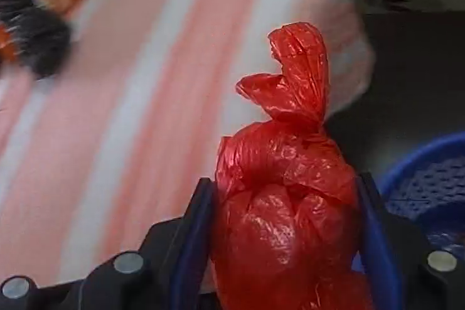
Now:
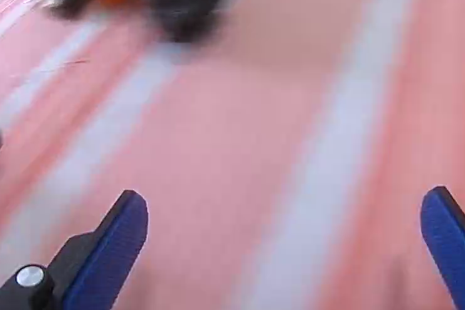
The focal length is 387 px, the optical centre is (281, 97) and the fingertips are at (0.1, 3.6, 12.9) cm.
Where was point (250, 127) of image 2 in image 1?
[83, 127]
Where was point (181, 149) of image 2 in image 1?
[48, 155]
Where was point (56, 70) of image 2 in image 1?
out of view
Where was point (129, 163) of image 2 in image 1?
[22, 174]
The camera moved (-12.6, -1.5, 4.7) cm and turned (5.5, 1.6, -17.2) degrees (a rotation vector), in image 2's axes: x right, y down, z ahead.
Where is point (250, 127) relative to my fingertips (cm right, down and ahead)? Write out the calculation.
Match in image 1: (83, 127)
Lens distortion: too large to triangulate
Estimated depth: about 17.9 cm
Right of the camera = (x - centre x) * depth / focal length = (250 - 281) * 17.9 / 387 = -1.4 cm
Down from the camera = (y - centre y) * depth / focal length = (127 - 97) * 17.9 / 387 = 1.4 cm
From the fingertips = (right, down, depth) - fingertips = (-1.4, 1.4, 17.9) - (0.1, 3.6, 12.9) = (-1.5, -2.2, 5.0) cm
If I closed now, would that point be between the fingertips? no
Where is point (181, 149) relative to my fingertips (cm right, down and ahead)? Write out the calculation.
Match in image 1: (48, 155)
Lens distortion: too large to triangulate
Estimated depth: about 17.2 cm
Right of the camera: about -4.6 cm
Down from the camera: about 2.4 cm
From the fingertips = (right, down, depth) - fingertips = (-4.6, 2.4, 17.2) - (0.1, 3.6, 12.9) = (-4.7, -1.2, 4.3) cm
If I closed now, would that point be between the fingertips? no
